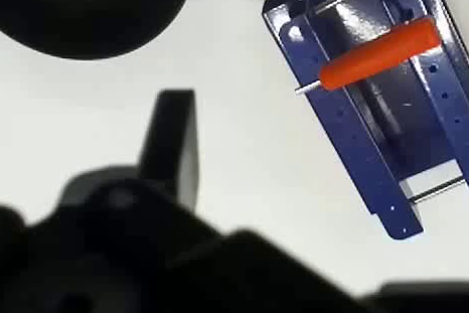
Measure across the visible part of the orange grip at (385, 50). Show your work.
Physical size ~ 9.2 cm
Endpoints: (318, 82), (436, 27)
Apparent size = sqrt((436 - 318)**2 + (82 - 27)**2) = 130 px
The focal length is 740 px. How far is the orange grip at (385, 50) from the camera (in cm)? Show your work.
Depth = focal length * physical size / apparent size = 740 * 9.2 / 130 = 52.4 cm
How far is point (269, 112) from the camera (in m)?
0.61
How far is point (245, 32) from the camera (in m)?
0.59
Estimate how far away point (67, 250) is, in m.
0.11
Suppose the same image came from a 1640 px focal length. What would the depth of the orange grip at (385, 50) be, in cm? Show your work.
Depth = focal length * physical size / apparent size = 1640 * 9.2 / 130 = 116.1 cm
